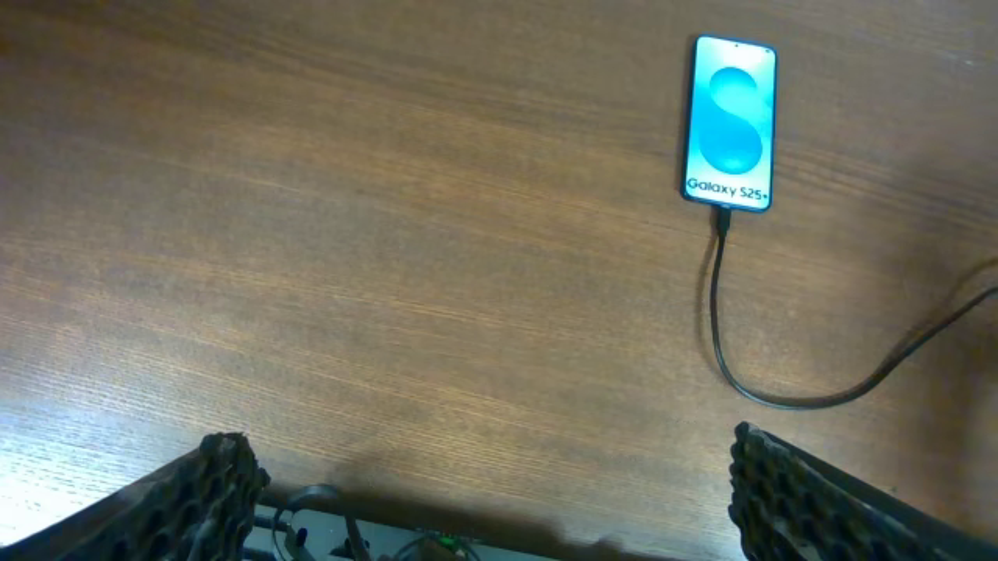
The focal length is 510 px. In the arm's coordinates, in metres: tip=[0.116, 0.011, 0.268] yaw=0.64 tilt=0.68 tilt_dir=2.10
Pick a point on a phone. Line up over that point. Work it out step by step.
Phone: pixel (733, 88)
Going straight down, the gripper lands at: (462, 411)
Gap right in the picture: about 0.227 m
Gap up in the picture: about 0.271 m
Picture right, in the arm's axes = (cos(yaw), sin(yaw)) = (cos(0.64), sin(0.64)) = (0.802, 0.597)
Picture up, in the arm's axes = (-sin(yaw), cos(yaw)) = (-0.597, 0.802)
Move = gap right * picture right + gap up * picture up = 0.227 * (0.802, 0.597) + 0.271 * (-0.597, 0.802) = (0.020, 0.353) m
New position = tip + move = (0.116, 0.011) + (0.020, 0.353) = (0.136, 0.364) m
Distance to move = sqrt(0.020^2 + 0.353^2) = 0.354 m
Lined up to begin with (within 0.02 m)? 0.354 >= 0.02, so no
